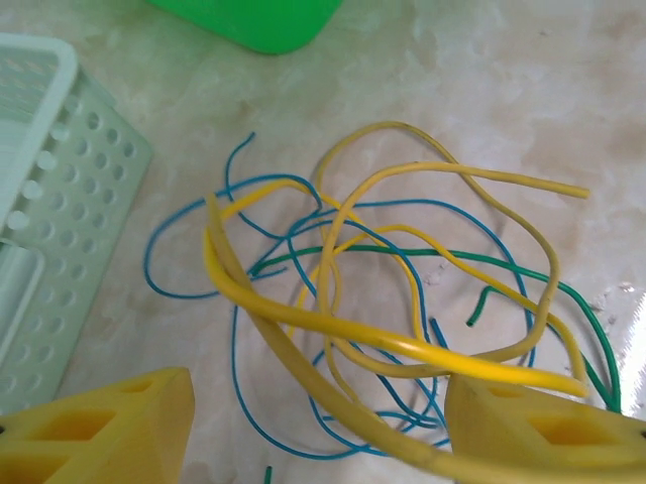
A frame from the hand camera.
- Quick check: fingertips to the white perforated plastic basket at 73,160, along the approach axis, how far?
- 119 millimeters
- Could you work out how far sideways the hand must move to line up with the white perforated plastic basket at 73,160?
- Left 120 millimeters
- Along the approach axis only, how far from the fingertips to the green basket at 267,25?
- 178 millimeters
- How far do I shift left or right to line up with the green basket at 267,25?
- Left 29 millimeters
